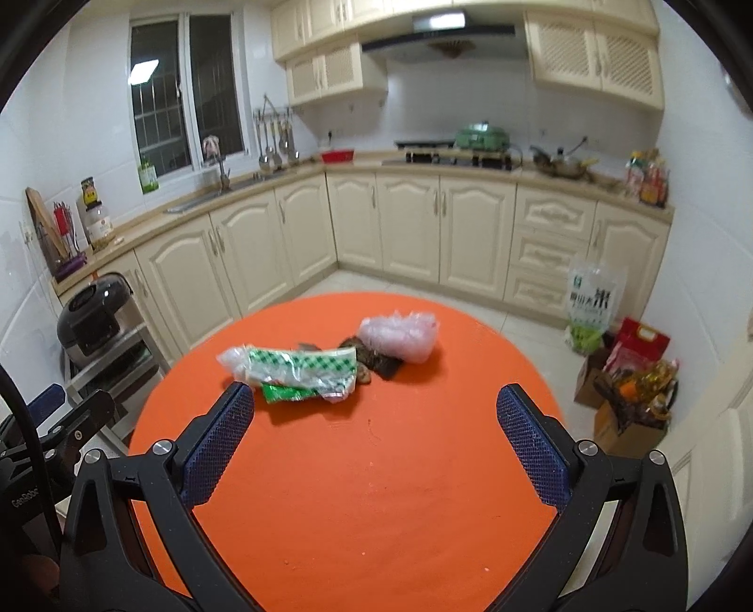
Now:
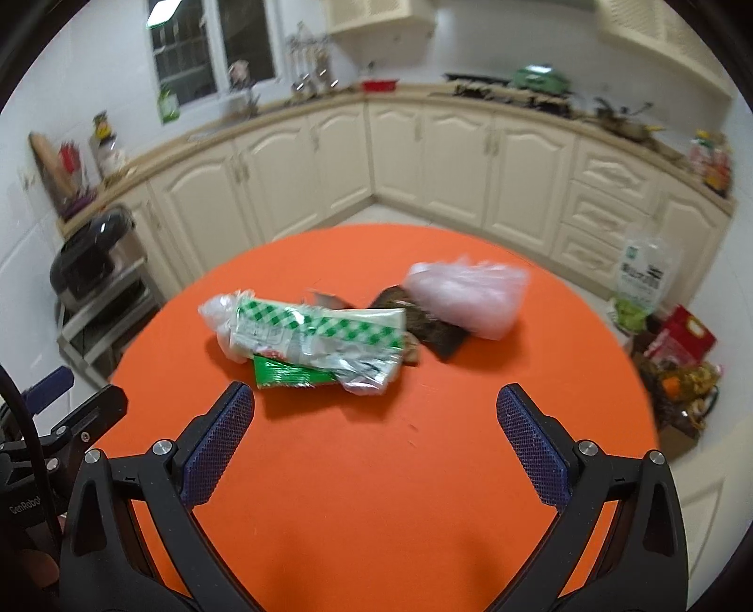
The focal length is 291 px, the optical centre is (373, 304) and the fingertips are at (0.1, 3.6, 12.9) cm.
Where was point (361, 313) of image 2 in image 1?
[329, 353]
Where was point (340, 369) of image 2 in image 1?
[319, 386]
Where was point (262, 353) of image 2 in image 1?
[268, 382]
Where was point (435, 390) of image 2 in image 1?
[383, 398]
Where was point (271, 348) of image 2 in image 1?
[274, 378]
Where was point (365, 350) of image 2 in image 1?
[334, 374]
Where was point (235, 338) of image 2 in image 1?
[249, 373]
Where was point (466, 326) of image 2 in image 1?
[397, 356]
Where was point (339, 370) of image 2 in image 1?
[319, 387]
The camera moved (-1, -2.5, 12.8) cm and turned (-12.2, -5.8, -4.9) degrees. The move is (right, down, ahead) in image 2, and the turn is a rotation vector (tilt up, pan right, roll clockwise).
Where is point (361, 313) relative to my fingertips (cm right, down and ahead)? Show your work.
Match in image 1: (329, 353)
Lens distortion: small
Corrected for the turn = (329, 353) rotated by (12.2, 5.8, 4.9) degrees = (358, 288)
Disparity in y = 288 − 313 = -25 px
Pixels from centre = 288 − 304 = -16 px
Depth = (focal length × move down − pixels from centre × move ahead) / disparity = (291 × (-2.5) − (-16) × 12.8) / (-25) = (-727.5 − (-204.8)) / (-25) = -522.7 / (-25) = 20.9 cm
Right of the camera = (x − centre x) × depth / focal length = (361 − 373) × 20.9 / 291 = -0.9 cm
Down from the camera = (y − centre y) × depth / focal length = (313 − 304) × 20.9 / 291 = 0.6 cm
Offset = (right, down, depth) − fingertips = (-0.9, 0.6, 20.9) − (0.1, 3.6, 12.9) = (-1.0, -3.0, 8.0) cm
Would closing now pinch that exact spot? no
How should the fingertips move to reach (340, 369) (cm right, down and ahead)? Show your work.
Match in image 1: (319, 386)
Lens distortion: too large to triangulate
Depth by eye ≈ 19.6 cm
Right of the camera = (x − centre x) × depth / focal length = (340 − 373) × 19.6 / 291 = -2.2 cm
Down from the camera = (y − centre y) × depth / focal length = (369 − 304) × 19.6 / 291 = 4.4 cm
Offset = (right, down, depth) − fingertips = (-2.2, 4.4, 19.6) − (0.1, 3.6, 12.9) = (-2.3, 0.8, 6.7) cm
Would closing now pinch that exact spot? no
